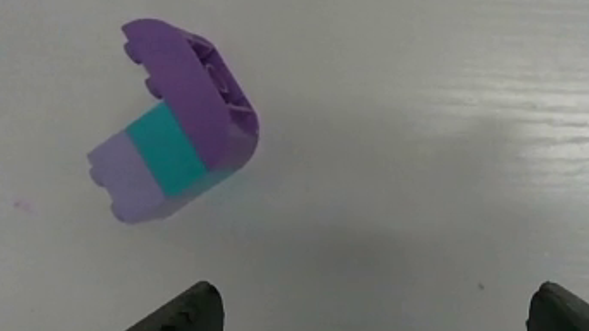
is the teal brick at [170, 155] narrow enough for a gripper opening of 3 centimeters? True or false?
True
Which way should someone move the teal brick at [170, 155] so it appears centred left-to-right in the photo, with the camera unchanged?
Right
